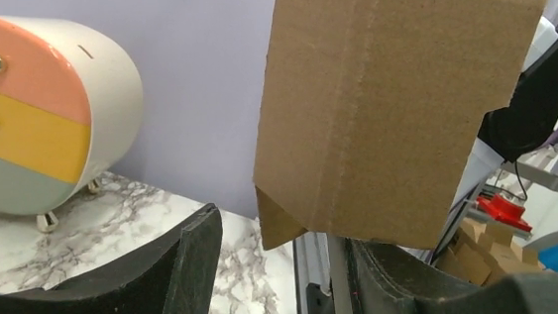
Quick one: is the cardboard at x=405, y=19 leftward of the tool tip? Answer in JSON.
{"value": false}
